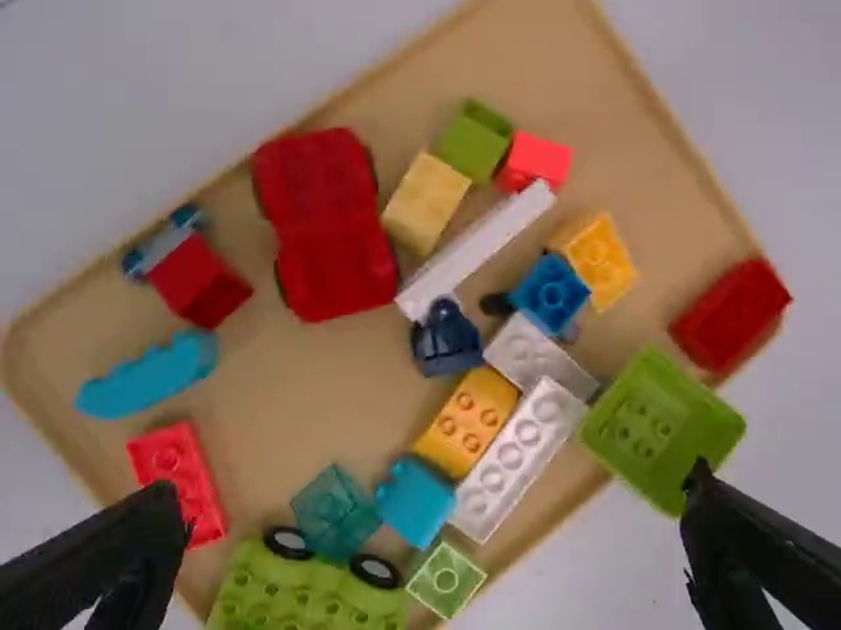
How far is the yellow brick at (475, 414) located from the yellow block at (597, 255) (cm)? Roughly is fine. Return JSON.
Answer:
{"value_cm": 11}
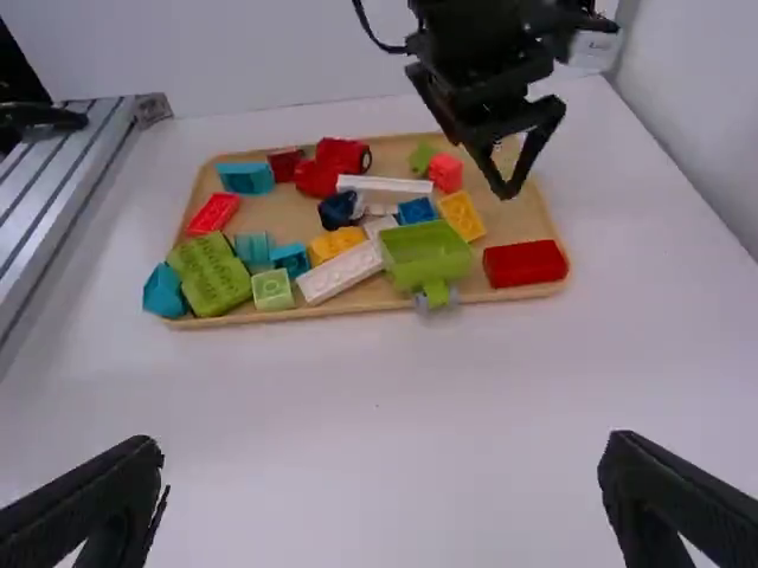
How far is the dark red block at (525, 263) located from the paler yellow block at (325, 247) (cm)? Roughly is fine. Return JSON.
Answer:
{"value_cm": 18}
